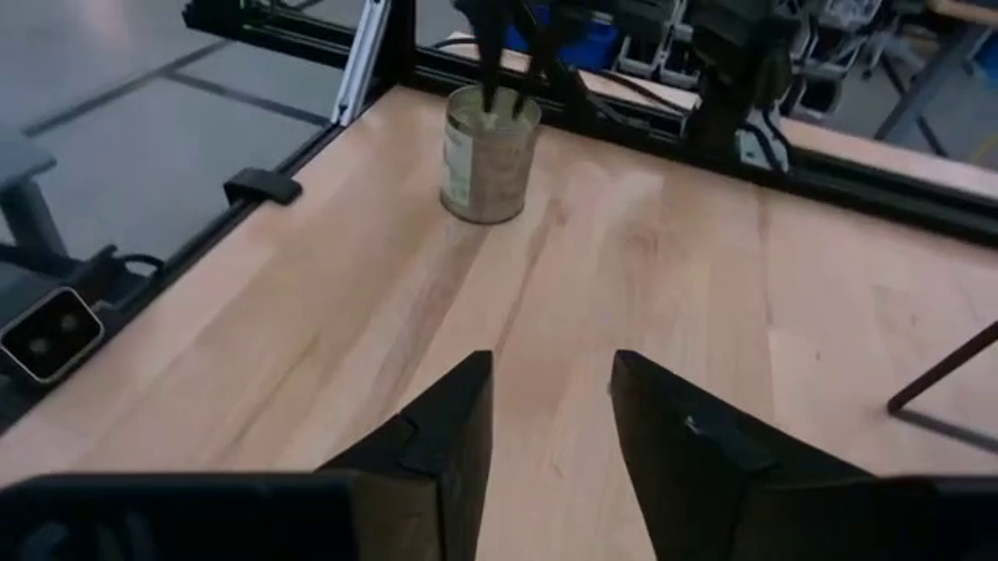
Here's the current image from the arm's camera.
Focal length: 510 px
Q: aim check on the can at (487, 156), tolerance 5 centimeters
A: Yes
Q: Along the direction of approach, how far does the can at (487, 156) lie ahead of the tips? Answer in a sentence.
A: The remaining forward travel before the fingers are even with the can at (487, 156) is 308 millimeters.
